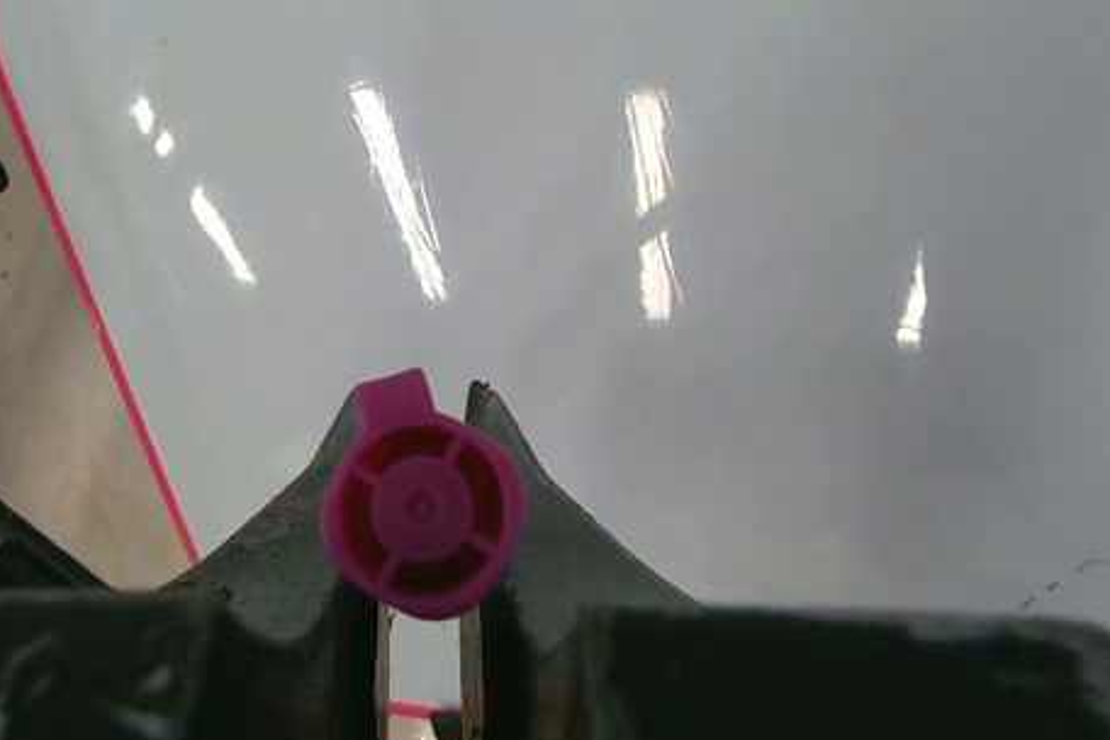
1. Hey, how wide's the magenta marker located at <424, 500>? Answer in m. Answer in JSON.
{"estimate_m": 0.015}
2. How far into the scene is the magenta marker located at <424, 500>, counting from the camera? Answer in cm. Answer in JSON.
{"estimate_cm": 7.5}
